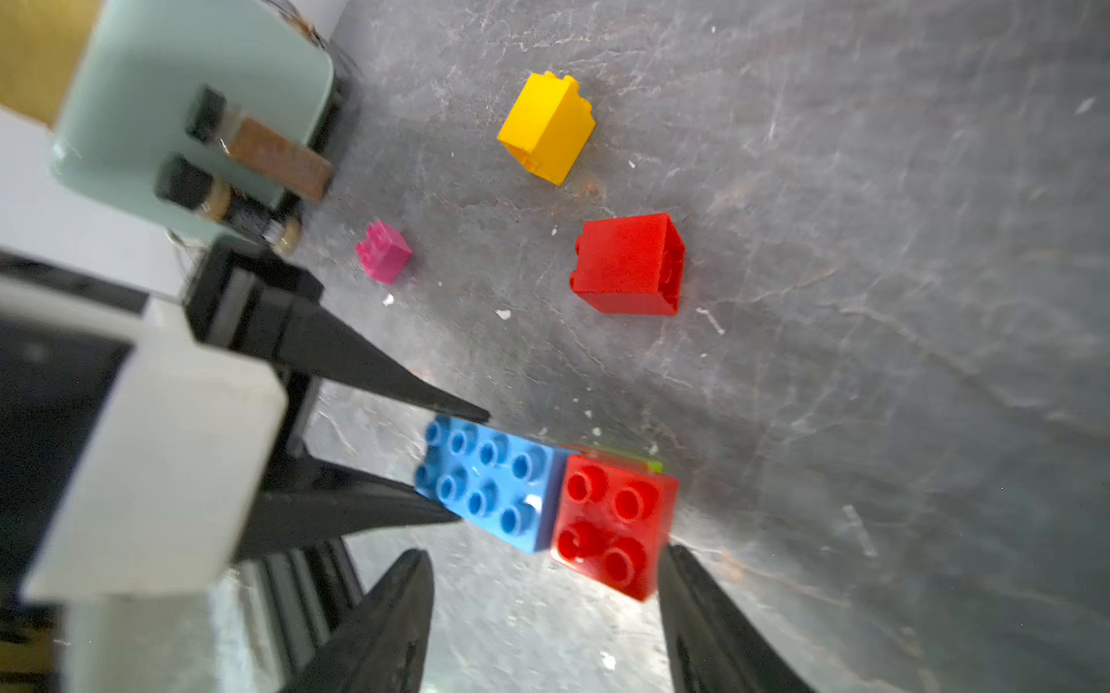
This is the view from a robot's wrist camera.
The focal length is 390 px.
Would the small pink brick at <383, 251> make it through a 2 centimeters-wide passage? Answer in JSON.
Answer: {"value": false}
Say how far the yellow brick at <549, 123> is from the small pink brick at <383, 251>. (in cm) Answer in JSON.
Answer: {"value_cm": 15.0}
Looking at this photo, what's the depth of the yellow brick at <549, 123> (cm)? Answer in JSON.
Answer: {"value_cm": 20.4}
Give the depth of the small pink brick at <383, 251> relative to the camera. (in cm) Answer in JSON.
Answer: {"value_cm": 28.3}
